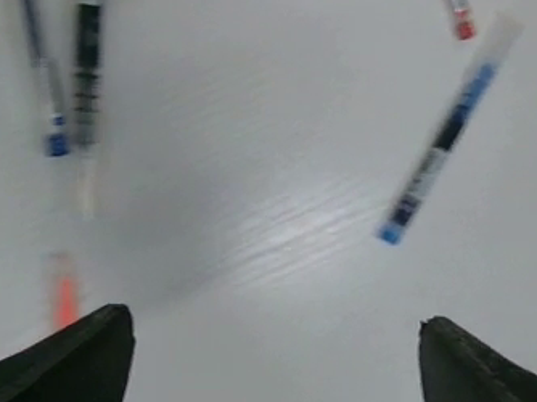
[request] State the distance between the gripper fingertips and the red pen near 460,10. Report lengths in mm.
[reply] about 246 mm
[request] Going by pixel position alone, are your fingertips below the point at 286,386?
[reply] no
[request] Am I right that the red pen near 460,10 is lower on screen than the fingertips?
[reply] no
